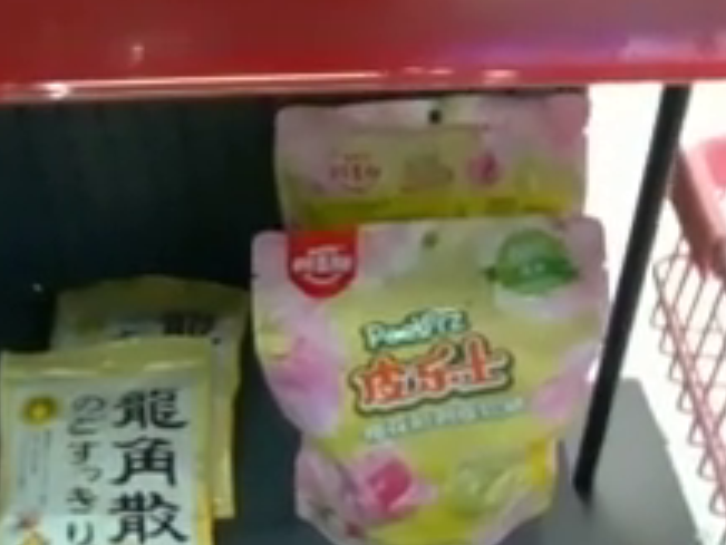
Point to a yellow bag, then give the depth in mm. (102,489), 612 millimeters
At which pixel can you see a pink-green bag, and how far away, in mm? (429,376), 541 millimeters
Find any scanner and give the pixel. Can't see any scanner
